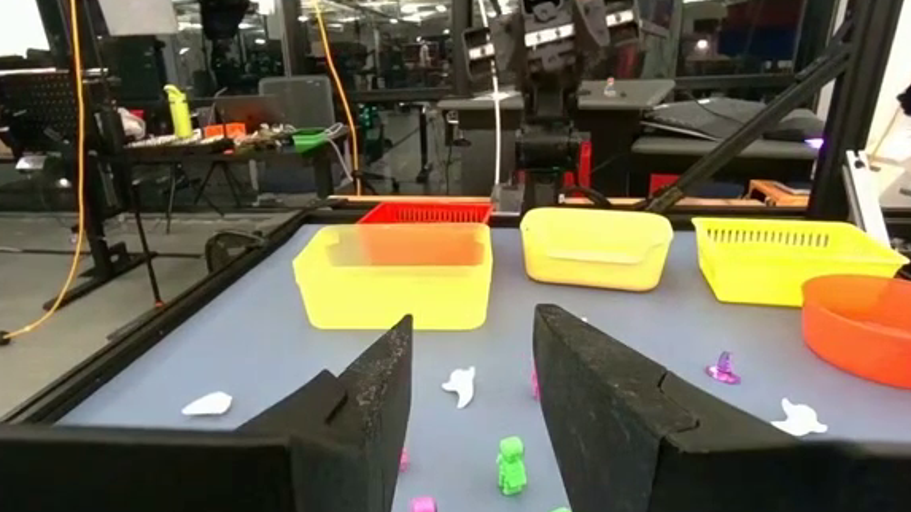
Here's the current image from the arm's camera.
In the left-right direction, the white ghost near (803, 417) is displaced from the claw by 24.3 cm right.
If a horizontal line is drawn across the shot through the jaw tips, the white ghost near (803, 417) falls below it.
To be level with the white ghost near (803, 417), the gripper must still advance 17.7 cm.
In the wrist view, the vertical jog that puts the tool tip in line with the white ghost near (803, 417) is 16.5 cm down.
